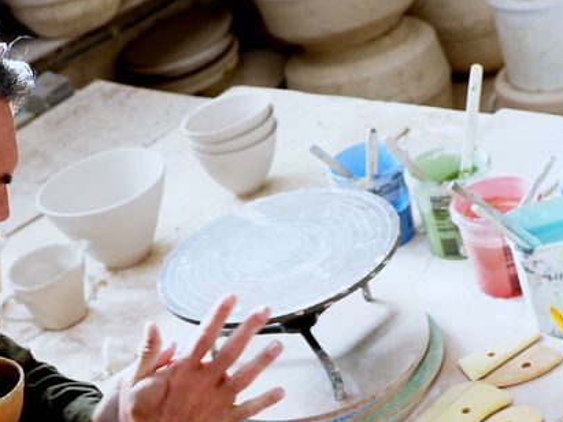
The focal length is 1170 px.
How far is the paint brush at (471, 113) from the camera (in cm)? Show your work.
Edge pixels: (477, 63), (466, 177)
Real size across the view ≈ 22.7 cm
Apparent size = sqrt((477 - 466)^2 + (177 - 63)^2) = 115 px
Depth = focal length * real size / apparent size = 1170 * 22.7 / 115 = 230.9 cm
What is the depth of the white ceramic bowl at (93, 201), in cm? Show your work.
Edge pixels: (36, 196), (163, 196)
Real size across the view ≈ 29.0 cm
Apparent size = 163 - 36 = 127 px
Depth = focal length * real size / apparent size = 1170 * 29.0 / 127 = 267.2 cm
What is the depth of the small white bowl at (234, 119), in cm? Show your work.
Edge pixels: (183, 122), (272, 116)
Real size across the view ≈ 21.3 cm
Apparent size = sqrt((272 - 183)^2 + (122 - 116)^2) = 89 px
Depth = focal length * real size / apparent size = 1170 * 21.3 / 89 = 280.0 cm
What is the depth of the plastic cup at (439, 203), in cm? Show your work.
Edge pixels: (457, 146), (436, 257)
Real size across the view ≈ 22.0 cm
Apparent size = sqrt((457 - 436)^2 + (257 - 146)^2) = 113 px
Depth = focal length * real size / apparent size = 1170 * 22.0 / 113 = 227.8 cm
